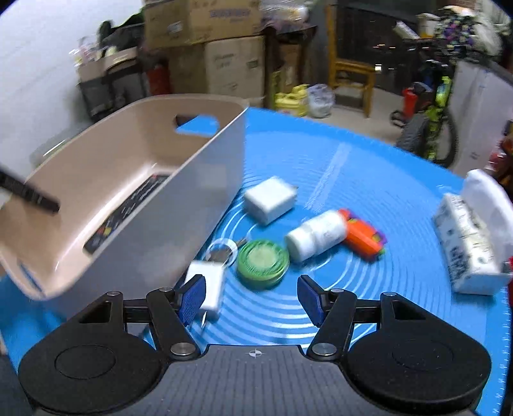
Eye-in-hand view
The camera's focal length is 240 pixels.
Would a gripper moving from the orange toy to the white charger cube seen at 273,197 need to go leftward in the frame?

yes

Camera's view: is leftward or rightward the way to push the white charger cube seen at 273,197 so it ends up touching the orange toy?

rightward

